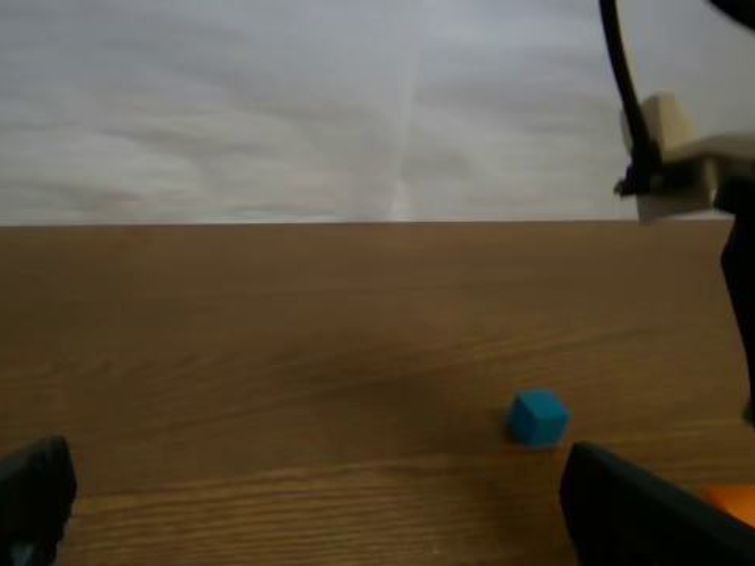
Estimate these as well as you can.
the blue cube left or right of hand: right
the blue cube approach-axis distance ahead of gripper (cm): 19.9
